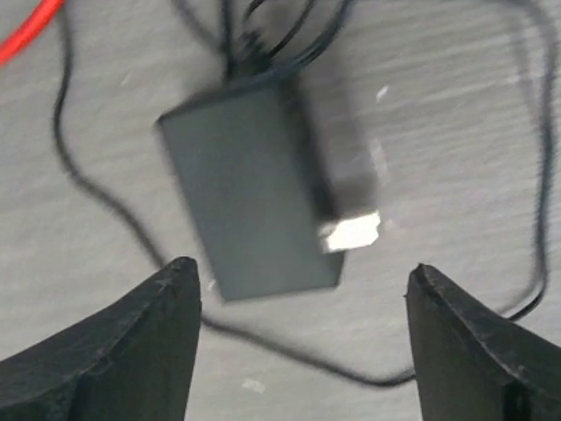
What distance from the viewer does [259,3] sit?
8.05 inches

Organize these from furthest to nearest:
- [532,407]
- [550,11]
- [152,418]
[550,11]
[152,418]
[532,407]

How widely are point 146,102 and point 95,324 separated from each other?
0.444 feet

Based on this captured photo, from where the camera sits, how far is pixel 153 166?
0.233 meters

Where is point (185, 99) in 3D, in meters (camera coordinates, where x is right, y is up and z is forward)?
(-0.034, 0.040, 0.221)

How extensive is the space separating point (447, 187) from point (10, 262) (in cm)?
18.3

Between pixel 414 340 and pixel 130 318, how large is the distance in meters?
0.068

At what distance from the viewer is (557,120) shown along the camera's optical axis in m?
0.200

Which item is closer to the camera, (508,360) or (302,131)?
(508,360)

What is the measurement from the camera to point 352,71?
0.207 m

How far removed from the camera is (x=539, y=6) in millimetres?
189

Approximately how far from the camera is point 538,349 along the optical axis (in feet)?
0.294

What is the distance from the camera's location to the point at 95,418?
0.262ft

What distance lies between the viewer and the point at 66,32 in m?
0.220

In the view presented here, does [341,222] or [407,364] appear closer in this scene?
[341,222]

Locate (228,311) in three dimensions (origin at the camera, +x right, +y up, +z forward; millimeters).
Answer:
(-21, -42, 250)

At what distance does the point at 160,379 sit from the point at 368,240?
122mm

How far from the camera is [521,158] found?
20.7cm

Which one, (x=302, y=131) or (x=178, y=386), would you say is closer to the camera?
(x=178, y=386)

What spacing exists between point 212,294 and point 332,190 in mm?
68

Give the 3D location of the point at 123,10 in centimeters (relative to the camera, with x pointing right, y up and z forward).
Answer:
(-5.5, 7.0, 21.4)

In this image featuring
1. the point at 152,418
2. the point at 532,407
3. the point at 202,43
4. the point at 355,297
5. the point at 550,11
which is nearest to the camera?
the point at 532,407

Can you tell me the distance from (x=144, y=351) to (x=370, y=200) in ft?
0.446
